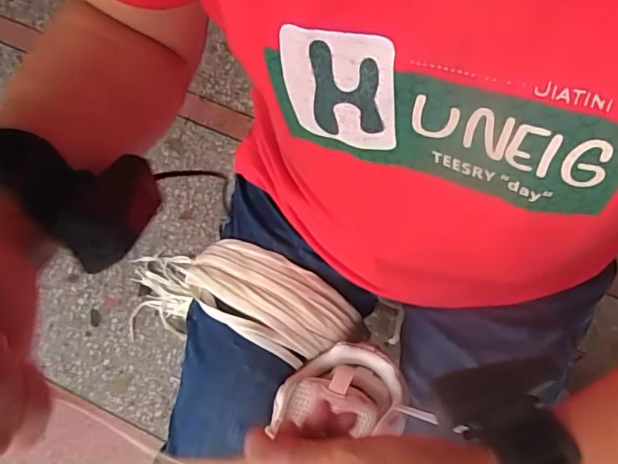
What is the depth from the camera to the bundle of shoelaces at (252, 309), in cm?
48.6
